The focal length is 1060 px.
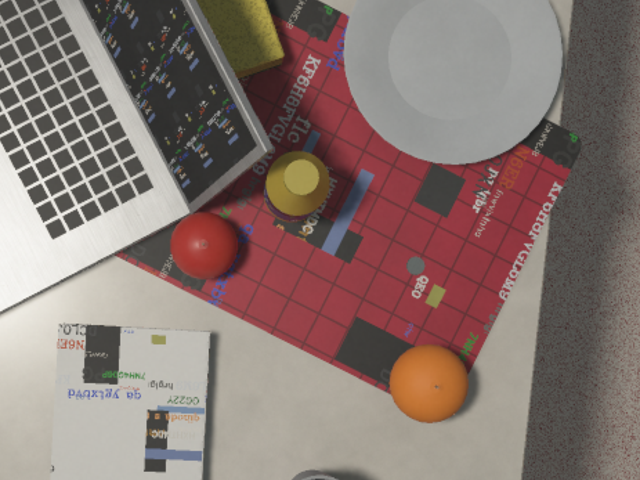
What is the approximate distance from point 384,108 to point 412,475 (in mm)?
367

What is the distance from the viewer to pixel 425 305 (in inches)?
42.09

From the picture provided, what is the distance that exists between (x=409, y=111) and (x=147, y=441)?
41.5 cm

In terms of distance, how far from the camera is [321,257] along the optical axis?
1.063 m

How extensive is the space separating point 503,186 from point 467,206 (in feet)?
0.138

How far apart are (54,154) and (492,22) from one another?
45.4 centimetres

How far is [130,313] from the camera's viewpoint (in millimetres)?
1048

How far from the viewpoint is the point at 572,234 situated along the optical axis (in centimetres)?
175.1

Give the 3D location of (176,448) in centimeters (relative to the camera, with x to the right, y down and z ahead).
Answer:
(-13.9, 20.2, 101.9)

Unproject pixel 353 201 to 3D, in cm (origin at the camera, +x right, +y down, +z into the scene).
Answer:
(3.3, -3.8, 106.8)

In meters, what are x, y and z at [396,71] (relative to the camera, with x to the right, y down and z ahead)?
(0.076, -0.168, 1.074)

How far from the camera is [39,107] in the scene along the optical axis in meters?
1.035

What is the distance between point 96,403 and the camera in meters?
1.015

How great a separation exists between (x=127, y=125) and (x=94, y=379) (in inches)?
9.83

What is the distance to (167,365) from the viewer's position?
1.022m

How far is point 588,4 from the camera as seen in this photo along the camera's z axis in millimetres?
1771

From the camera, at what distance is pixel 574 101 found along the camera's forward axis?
1761 millimetres
